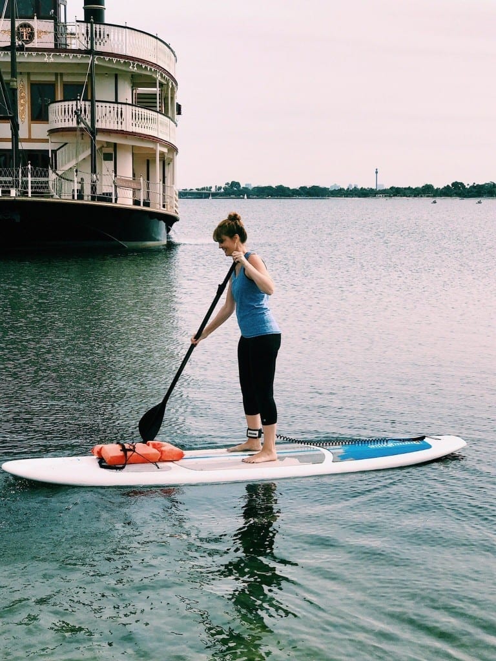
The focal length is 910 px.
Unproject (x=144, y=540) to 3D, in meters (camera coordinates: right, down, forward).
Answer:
(-0.65, 1.32, 5.69)

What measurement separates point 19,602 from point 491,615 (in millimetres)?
2510

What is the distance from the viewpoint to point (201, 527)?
233 inches

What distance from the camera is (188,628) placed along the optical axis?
4.63 meters

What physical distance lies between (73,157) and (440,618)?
2805cm

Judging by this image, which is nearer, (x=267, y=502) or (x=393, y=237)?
(x=267, y=502)

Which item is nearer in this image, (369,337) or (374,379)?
(374,379)

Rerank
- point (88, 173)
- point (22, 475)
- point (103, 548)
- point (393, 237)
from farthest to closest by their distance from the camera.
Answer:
point (393, 237), point (88, 173), point (22, 475), point (103, 548)

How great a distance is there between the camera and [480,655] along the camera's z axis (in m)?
4.41

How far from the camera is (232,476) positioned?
6.78 m

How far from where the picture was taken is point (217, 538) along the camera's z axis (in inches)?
227

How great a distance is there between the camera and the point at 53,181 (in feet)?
97.5

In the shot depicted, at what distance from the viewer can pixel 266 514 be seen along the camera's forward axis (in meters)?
6.19

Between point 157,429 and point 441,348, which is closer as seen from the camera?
point 157,429

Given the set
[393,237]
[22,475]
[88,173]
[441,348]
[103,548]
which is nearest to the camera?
[103,548]

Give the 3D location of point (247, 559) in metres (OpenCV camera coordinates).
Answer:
(0.00, 1.38, 5.46)

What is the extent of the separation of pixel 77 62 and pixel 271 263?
989 cm

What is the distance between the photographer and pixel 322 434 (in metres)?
8.35

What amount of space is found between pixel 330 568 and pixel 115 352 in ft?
24.5

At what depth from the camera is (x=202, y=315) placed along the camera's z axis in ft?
55.9

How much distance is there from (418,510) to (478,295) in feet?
52.4

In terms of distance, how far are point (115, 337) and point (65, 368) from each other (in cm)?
258

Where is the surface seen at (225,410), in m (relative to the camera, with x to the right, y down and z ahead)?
(-0.23, 0.82, 9.28)
